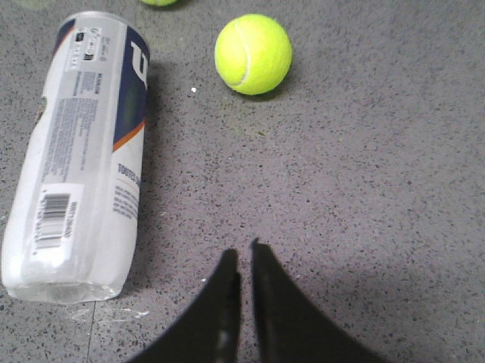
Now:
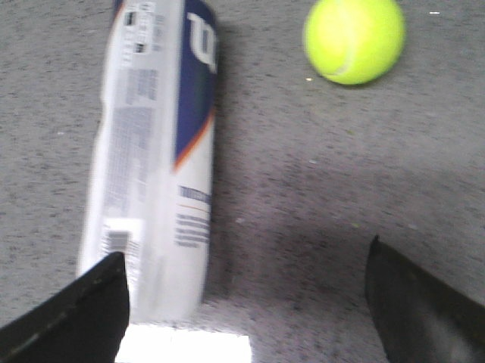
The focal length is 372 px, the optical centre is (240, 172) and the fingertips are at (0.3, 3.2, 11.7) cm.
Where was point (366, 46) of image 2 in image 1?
[260, 54]
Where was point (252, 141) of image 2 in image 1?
[174, 146]
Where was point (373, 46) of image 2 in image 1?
[266, 54]
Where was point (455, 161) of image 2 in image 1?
[350, 147]
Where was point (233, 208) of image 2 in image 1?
[157, 204]
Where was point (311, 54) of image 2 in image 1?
[220, 70]
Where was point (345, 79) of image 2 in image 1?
[248, 86]
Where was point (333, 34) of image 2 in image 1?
[233, 48]
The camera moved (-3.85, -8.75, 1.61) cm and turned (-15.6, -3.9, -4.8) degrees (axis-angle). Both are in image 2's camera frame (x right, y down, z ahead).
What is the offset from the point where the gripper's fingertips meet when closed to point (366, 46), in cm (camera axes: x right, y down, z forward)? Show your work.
In image 1: (260, 54)
Lens distortion: small
With the camera's turn undone = (260, 54) rotated by (15.6, 3.9, 4.8) degrees = (306, -69)
Disparity in y = -69 - 46 = -115 px
Pixels from centre = -69 - 172 = -241 px
Depth = (focal length * move down - pixels from centre * move ahead) / disparity = (372 * (-8.75) - (-241) * 1.61) / (-115) = (-3255 - (-388.01)) / (-115) = -2866.99 / (-115) = 24.9 cm
Right of the camera = (x - centre x) * depth / focal length = (366 - 240) * 24.9 / 372 = 8.4 cm
Down from the camera = (y - centre y) * depth / focal length = (46 - 172) * 24.9 / 372 = -8.4 cm
From the fingertips = (right, down, depth) - fingertips = (8.4, -8.4, 24.9) - (0.3, 3.2, 11.7) = (8.1, -11.6, 13.2) cm
Would closing now pinch that exact spot? no
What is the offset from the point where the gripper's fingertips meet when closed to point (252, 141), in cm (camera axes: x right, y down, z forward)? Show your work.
In image 1: (174, 146)
Lens distortion: small
With the camera's turn undone = (174, 146) rotated by (15.6, 3.9, 4.8) degrees = (204, 36)
Disparity in y = 36 - 141 = -105 px
Pixels from centre = 36 - 172 = -136 px
Depth = (focal length * move down - pixels from centre * move ahead) / disparity = (372 * (-8.75) - (-136) * 1.61) / (-105) = (-3255 - (-218.96)) / (-105) = -3036.04 / (-105) = 28.9 cm
Right of the camera = (x - centre x) * depth / focal length = (252 - 240) * 28.9 / 372 = 0.9 cm
Down from the camera = (y - centre y) * depth / focal length = (141 - 172) * 28.9 / 372 = -2.4 cm
From the fingertips = (right, down, depth) - fingertips = (0.9, -2.4, 28.9) - (0.3, 3.2, 11.7) = (0.6, -5.6, 17.2) cm
Would closing now pinch that exact spot? no
